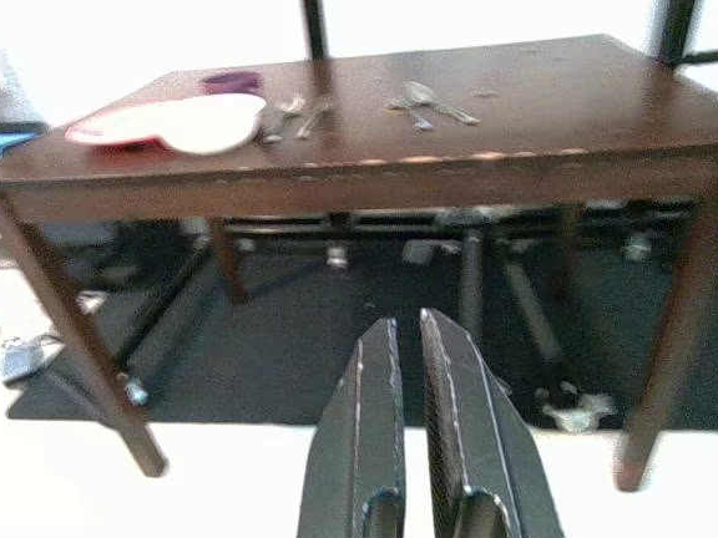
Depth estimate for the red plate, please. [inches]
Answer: Close to 28.3 inches.
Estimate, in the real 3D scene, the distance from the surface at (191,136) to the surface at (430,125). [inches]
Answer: 11.7 inches or so.
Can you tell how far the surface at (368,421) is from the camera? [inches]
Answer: About 3.0 inches.
